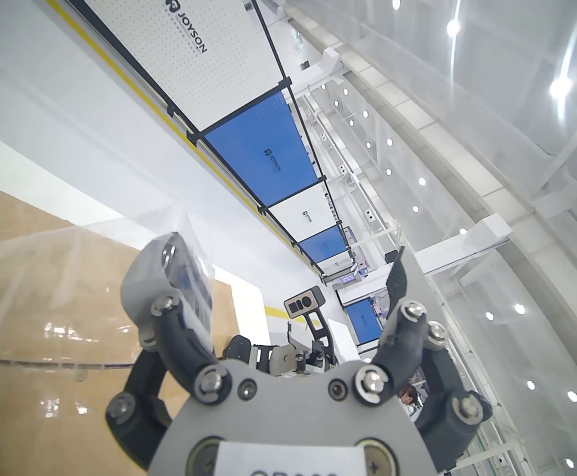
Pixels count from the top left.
Between the surface at (525,276) and the surface at (430,258), what's the distance (metres)? 1.72 metres.
Let me know the depth of the surface at (430,258). I need it in metres. 4.52 metres.
Which of the surface at (262,162) or the surface at (525,276) is the shorter distance from the camera? The surface at (262,162).
What's the range from the camera to the surface at (319,417) (metres)? 0.05 metres.
From the camera's point of view, is the surface at (225,287) more than 0.16 metres away? Yes.
Please give distance of the surface at (481,359) from the surface at (262,162). I need it in metres. 6.50 metres.
camera to the surface at (481,359) distance pls
I need it in metres. 4.77 metres.
